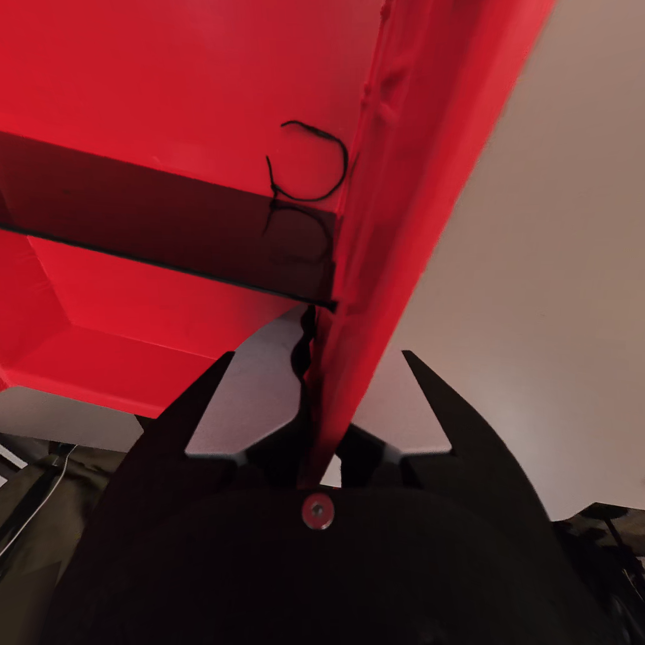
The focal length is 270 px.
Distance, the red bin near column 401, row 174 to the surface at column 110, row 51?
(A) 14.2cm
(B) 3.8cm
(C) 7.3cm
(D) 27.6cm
(A)
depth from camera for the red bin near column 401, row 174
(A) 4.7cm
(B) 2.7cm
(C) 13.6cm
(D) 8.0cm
(A)
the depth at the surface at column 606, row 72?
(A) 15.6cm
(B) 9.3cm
(B)
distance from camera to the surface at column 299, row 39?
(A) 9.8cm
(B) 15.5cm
(A)
